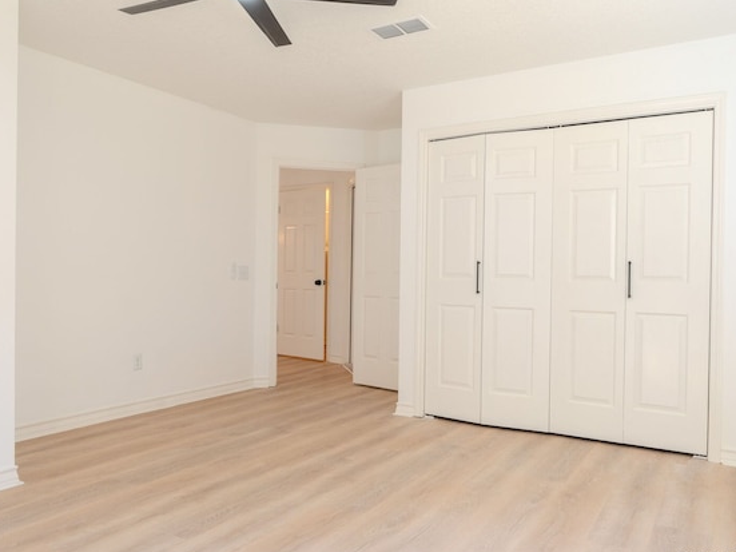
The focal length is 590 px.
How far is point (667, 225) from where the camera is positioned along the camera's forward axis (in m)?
3.54

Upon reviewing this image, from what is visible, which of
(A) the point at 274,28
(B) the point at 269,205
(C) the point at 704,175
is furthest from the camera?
(B) the point at 269,205

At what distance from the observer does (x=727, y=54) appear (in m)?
3.38

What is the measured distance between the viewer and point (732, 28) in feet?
10.8

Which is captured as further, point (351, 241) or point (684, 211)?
point (351, 241)

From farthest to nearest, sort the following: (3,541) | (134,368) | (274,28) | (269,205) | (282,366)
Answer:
(282,366), (269,205), (134,368), (274,28), (3,541)

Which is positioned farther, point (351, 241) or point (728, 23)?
point (351, 241)

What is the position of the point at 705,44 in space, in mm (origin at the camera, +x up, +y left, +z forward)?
(1346, -1969, 3435)

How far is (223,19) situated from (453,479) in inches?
109

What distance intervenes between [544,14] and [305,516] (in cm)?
277

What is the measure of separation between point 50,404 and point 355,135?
11.5 feet

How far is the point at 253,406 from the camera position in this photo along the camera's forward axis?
470 cm

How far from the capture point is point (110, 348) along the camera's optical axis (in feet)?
14.0

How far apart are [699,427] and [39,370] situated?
13.4 feet

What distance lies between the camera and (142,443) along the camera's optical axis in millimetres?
3662

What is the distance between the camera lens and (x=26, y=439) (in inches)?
145

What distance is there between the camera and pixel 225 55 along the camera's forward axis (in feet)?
12.5

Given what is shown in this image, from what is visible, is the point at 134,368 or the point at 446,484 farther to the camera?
the point at 134,368

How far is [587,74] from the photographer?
3.78 m

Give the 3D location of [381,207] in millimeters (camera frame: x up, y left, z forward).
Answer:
(639, -125, 5526)

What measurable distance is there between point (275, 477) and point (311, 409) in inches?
61.7

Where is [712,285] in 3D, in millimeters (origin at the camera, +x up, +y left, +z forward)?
(-54, -1995, 3417)

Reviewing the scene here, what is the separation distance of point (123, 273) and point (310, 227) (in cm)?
303
